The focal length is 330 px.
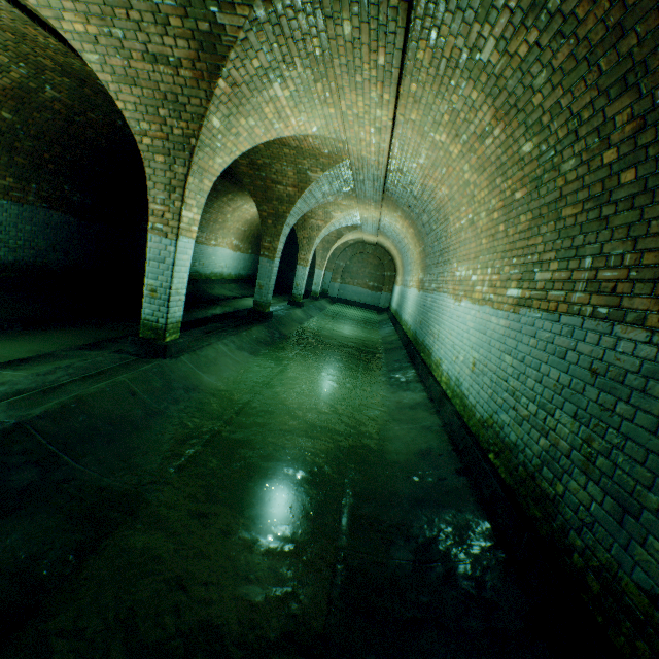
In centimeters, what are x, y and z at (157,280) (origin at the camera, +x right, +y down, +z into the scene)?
(-262, -74, 500)

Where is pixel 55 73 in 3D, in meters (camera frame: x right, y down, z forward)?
(-4.99, -4.65, 5.99)

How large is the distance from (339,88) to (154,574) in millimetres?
5620

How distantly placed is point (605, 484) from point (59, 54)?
28.1 ft

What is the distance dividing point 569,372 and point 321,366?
6.04m

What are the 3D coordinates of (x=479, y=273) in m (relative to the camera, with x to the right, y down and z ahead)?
(2.34, -0.88, 5.14)

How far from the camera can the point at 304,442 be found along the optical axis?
14.7 feet

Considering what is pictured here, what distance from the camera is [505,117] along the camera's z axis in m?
3.43

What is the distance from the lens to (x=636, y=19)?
1870mm

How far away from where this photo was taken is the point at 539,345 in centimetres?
307

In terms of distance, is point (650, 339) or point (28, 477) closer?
point (650, 339)

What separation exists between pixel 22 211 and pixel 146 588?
8.79m

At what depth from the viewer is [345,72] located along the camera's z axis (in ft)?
13.5

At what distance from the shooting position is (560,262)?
9.67 feet

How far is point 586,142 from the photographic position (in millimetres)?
2539

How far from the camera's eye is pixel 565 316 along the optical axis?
2748mm

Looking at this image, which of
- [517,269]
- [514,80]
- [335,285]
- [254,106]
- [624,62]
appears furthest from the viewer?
[335,285]

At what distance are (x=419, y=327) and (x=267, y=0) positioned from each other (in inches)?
306

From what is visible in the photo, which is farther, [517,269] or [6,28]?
[6,28]

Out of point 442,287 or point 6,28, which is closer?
point 6,28

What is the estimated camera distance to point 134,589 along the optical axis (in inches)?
86.4

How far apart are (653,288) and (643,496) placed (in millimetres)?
1173

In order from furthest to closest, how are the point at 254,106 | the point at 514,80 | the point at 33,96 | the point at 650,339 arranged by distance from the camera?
1. the point at 33,96
2. the point at 254,106
3. the point at 514,80
4. the point at 650,339
